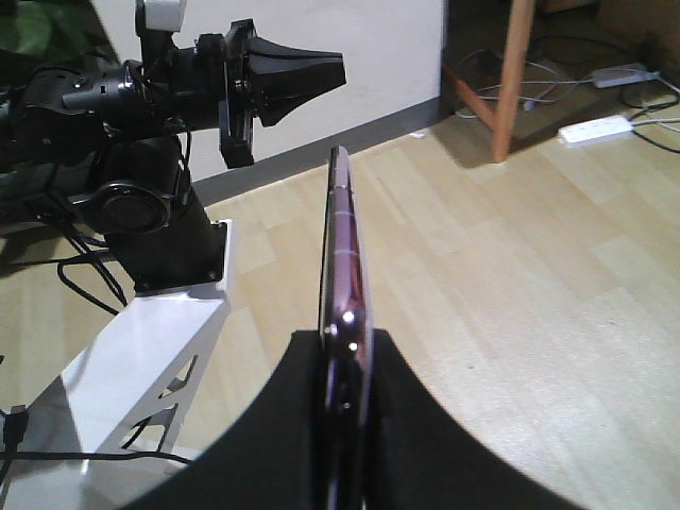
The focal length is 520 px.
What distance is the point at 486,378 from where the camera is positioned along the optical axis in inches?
48.30

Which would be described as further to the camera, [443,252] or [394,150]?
[394,150]

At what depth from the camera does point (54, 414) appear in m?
0.477

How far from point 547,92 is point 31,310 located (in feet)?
5.931

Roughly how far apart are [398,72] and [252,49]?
1304mm

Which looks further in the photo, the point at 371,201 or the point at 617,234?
the point at 371,201

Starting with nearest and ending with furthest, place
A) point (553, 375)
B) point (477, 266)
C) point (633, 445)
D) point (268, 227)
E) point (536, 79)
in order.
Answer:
1. point (633, 445)
2. point (553, 375)
3. point (477, 266)
4. point (268, 227)
5. point (536, 79)

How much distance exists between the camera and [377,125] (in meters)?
1.740

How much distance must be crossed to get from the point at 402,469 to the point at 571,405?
1250mm

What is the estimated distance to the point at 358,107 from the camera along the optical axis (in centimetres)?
166.3

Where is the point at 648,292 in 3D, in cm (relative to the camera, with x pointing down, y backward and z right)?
(13.4, -131.9, 76.5)

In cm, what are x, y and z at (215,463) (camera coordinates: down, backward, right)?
(3.0, -7.1, -1.7)

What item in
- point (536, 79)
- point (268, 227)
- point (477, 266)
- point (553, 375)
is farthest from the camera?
point (536, 79)

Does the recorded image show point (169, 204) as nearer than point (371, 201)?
Yes

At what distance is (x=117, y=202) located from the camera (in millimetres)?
426

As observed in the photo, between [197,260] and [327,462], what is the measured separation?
0.474m

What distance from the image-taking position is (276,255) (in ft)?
5.053

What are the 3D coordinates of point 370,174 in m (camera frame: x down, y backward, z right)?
(-0.209, -1.711, 0.097)

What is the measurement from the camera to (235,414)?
1.218m

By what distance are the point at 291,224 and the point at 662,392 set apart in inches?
40.82

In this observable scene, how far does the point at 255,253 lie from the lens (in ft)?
5.096

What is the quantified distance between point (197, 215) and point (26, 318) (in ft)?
4.227

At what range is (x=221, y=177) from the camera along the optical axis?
165.0 cm
